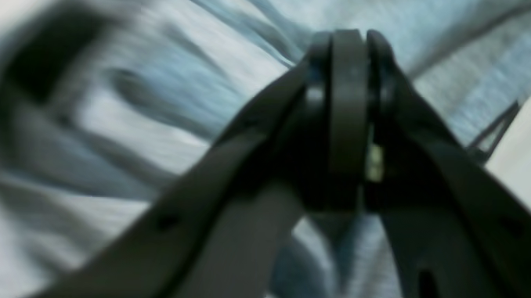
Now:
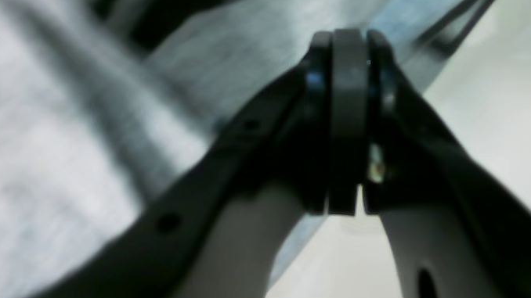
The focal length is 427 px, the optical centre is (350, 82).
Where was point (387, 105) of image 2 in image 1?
on the gripper
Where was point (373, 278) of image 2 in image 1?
out of view
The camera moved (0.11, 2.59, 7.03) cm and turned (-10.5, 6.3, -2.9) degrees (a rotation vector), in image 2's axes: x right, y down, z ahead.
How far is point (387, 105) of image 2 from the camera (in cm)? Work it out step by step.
In image 1: it moves with the camera, so can't triangulate
Depth ~ 9.1 cm
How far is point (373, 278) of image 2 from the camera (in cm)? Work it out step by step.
In image 1: out of view, so can't triangulate
Depth ~ 16.7 cm
